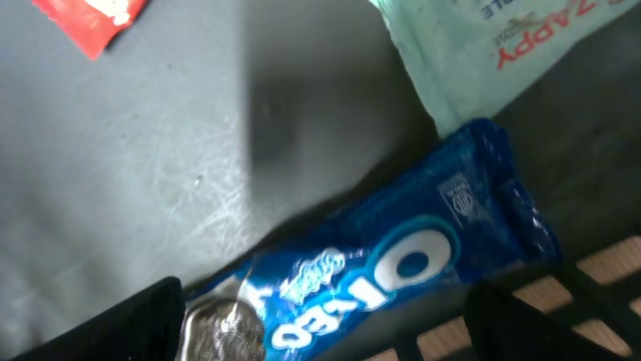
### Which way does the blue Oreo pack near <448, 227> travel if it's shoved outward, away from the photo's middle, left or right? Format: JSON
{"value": "right"}

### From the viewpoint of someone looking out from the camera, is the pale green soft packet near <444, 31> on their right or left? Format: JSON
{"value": "right"}

